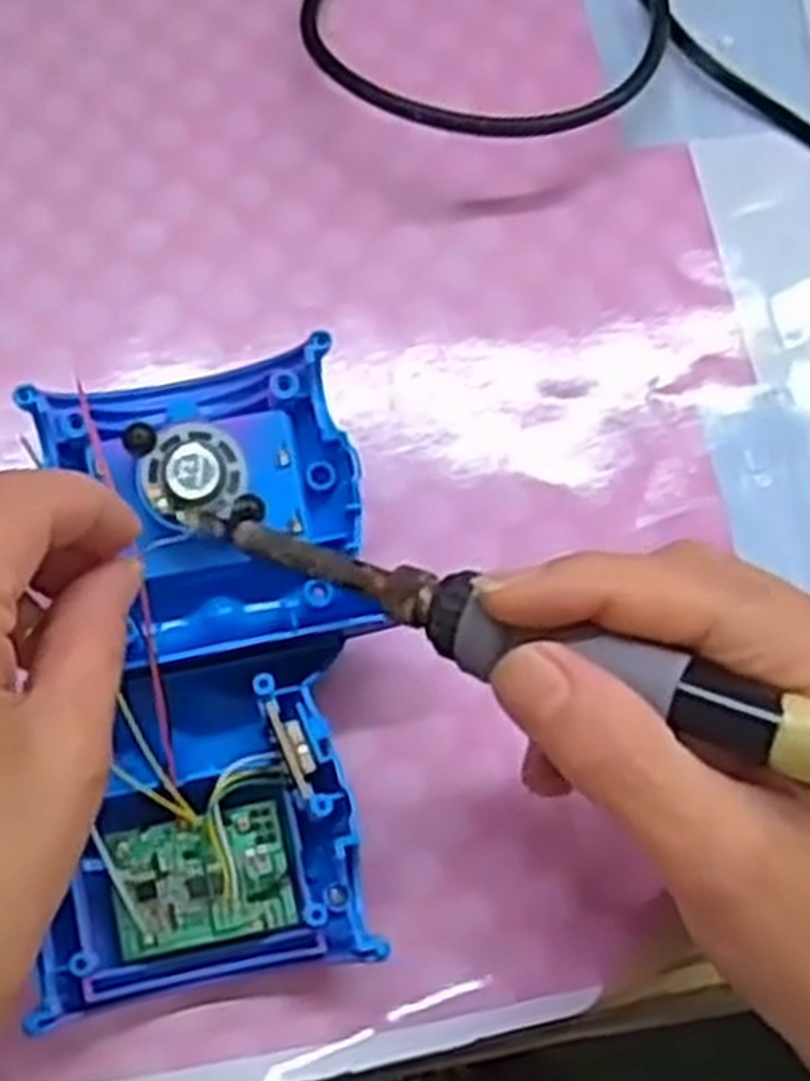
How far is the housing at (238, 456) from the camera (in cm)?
32.3
